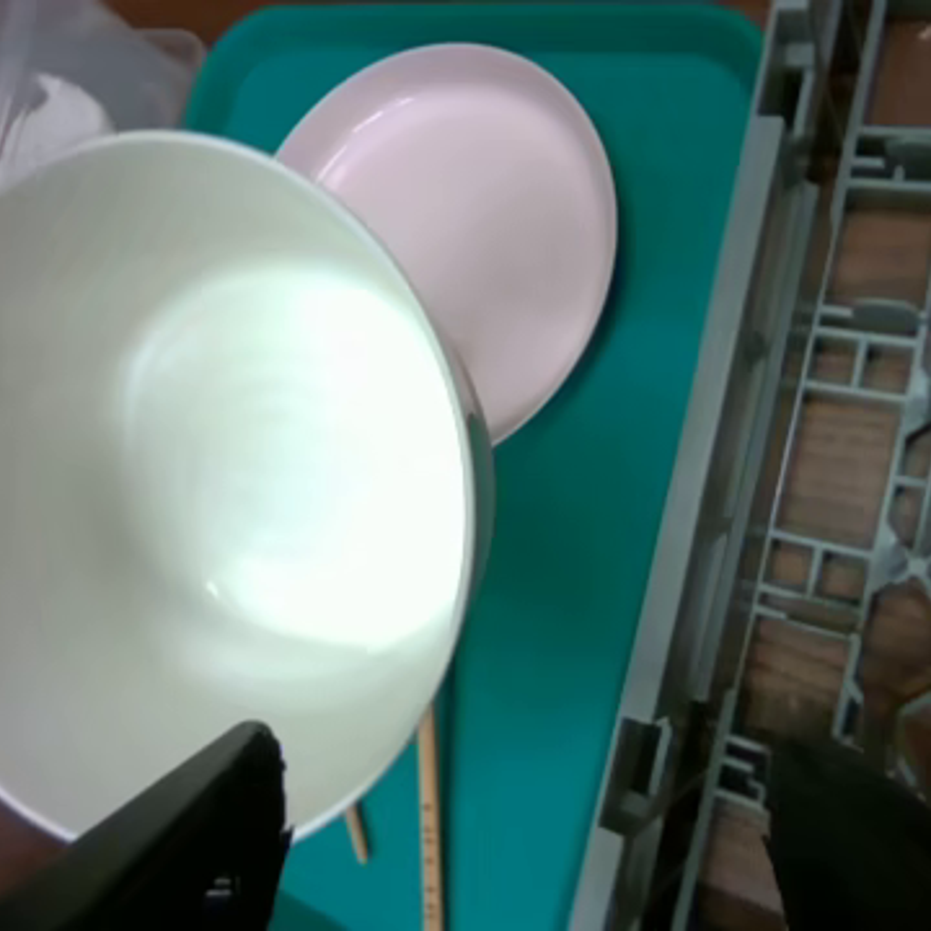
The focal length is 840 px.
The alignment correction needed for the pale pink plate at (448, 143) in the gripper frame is 36mm left and 45mm up.
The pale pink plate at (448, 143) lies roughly 327mm from the fingertips.
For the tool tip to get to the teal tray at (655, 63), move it 51mm right, 77mm up and 303mm forward.
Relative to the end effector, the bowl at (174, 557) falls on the left.
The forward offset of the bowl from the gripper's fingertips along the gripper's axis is 80mm.
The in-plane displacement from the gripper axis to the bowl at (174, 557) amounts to 74mm left and 21mm down.
